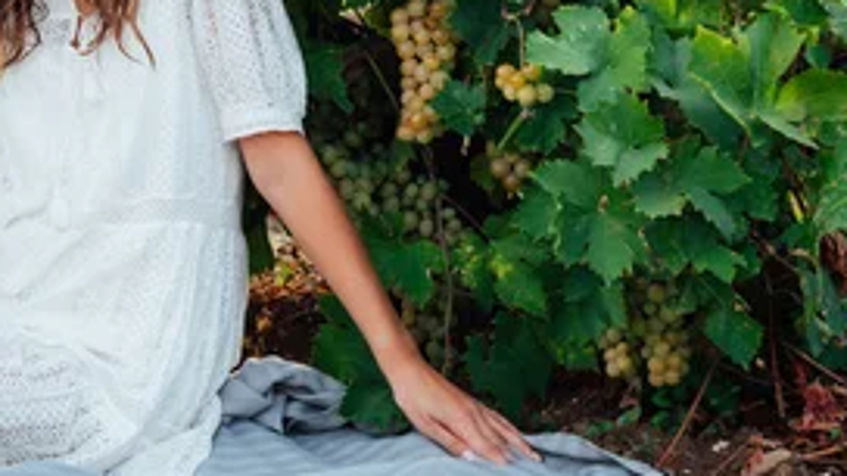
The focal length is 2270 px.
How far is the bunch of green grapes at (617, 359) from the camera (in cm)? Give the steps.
Edges: (617, 329), (621, 381)
True span ≈ 7.2 cm
Span in the image = √((621 − 617)² + (381 − 329)²) = 52 px
Depth = focal length × true span / span in the image = 2270 × 7.2 / 52 = 314.3 cm
